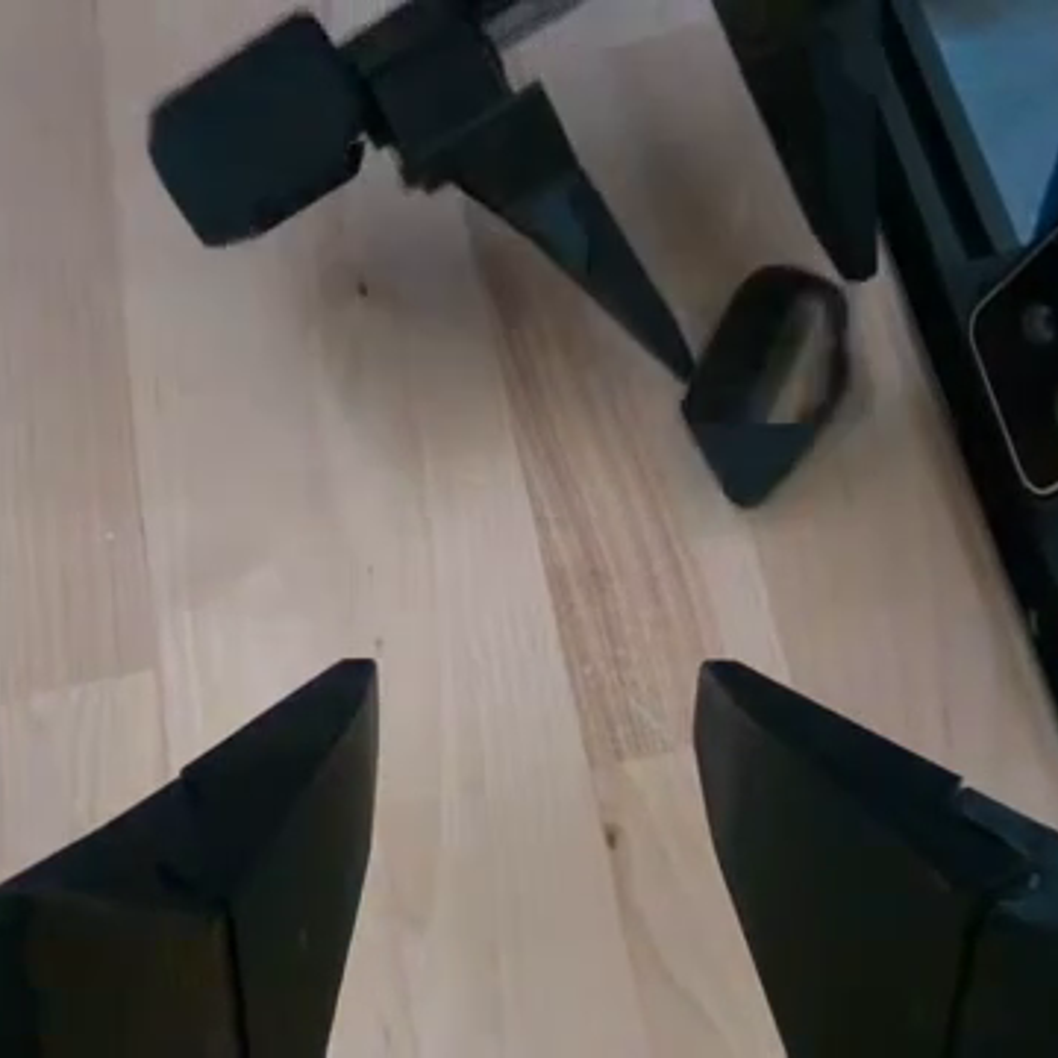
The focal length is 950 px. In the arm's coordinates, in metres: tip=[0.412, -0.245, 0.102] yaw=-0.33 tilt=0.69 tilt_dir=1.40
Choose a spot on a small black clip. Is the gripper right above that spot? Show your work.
Small black clip: at (753, 451)
Spot straight below the gripper: (558, 778)
Gap right in the image: about 0.046 m
Gap up in the image: about 0.067 m
Image right, in the arm's axes = (cos(yaw), sin(yaw)) = (cos(-0.33), sin(-0.33)) = (0.946, -0.324)
Image up, in the arm's axes = (-sin(yaw), cos(yaw)) = (0.324, 0.946)
Move = gap right * image right + gap up * image up = 0.046 * (0.946, -0.324) + 0.067 * (0.324, 0.946) = (0.065, 0.048) m
Goal = tip + move = (0.412, -0.245) + (0.065, 0.048) = (0.477, -0.197) m
Length of the move = sqrt(0.065^2 + 0.048^2) = 0.081 m
Lined up (within 0.02 m)? 0.081 >= 0.02, so no
